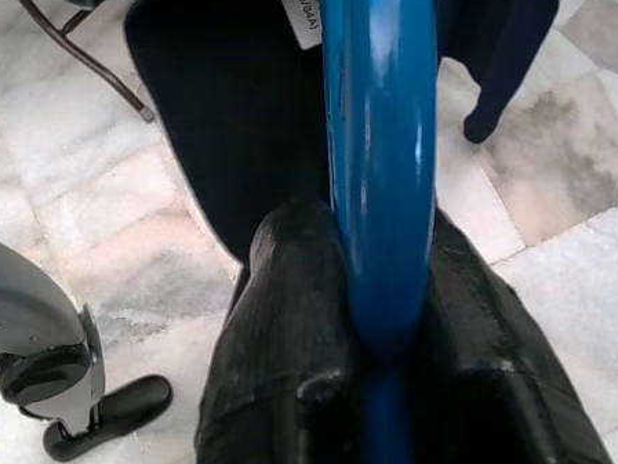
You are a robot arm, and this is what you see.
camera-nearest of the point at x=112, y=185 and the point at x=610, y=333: The point at x=610, y=333.
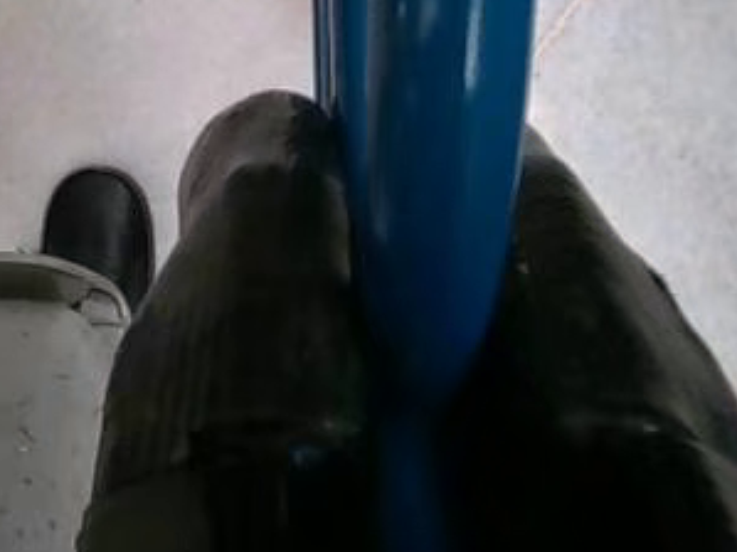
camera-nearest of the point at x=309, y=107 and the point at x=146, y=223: The point at x=309, y=107.
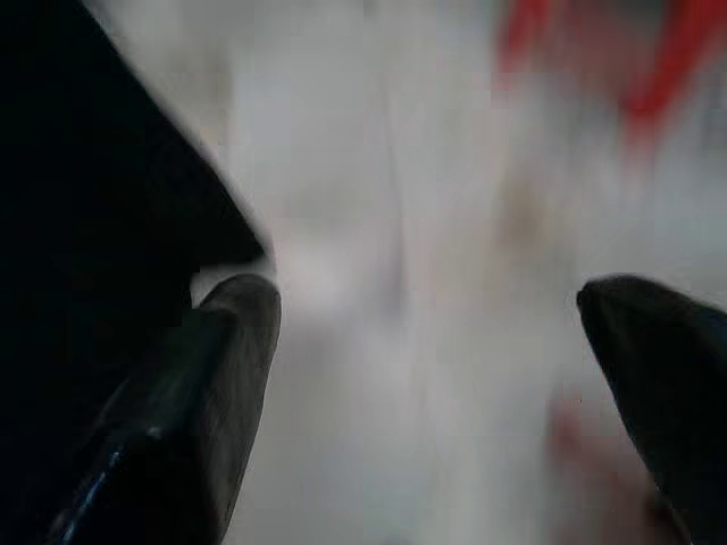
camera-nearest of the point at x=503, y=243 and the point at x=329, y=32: The point at x=503, y=243.
